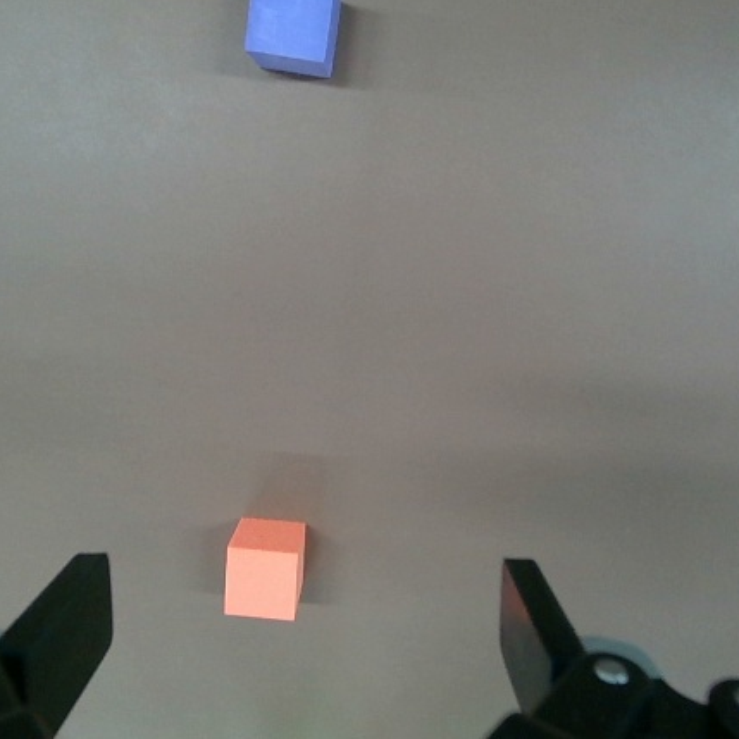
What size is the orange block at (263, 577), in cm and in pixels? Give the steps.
Real size ≈ 8.2 cm
Edge pixels: (260, 618), (268, 520)
Apparent size = √((268 - 260)² + (618 - 520)²) = 98 px
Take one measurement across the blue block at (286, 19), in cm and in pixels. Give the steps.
Real size ≈ 6.5 cm
Edge pixels: (248, 15), (337, 26)
Apparent size = √((337 - 248)² + (26 - 15)²) = 90 px
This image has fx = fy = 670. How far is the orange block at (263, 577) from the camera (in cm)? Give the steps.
Distance = focal length · real size / apparent size = 670 · 8.2 / 98 = 56.1 cm
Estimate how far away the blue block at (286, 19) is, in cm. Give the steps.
Distance = focal length · real size / apparent size = 670 · 6.5 / 90 = 48.4 cm
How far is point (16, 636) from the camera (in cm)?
11.5
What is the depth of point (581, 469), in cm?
59.4
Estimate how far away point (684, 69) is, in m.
0.532
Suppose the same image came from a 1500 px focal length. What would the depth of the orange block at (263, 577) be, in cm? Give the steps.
Distance = focal length · real size / apparent size = 1500 · 8.2 / 98 = 125.5 cm
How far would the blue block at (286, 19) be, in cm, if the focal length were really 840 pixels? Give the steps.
Distance = focal length · real size / apparent size = 840 · 6.5 / 90 = 60.7 cm
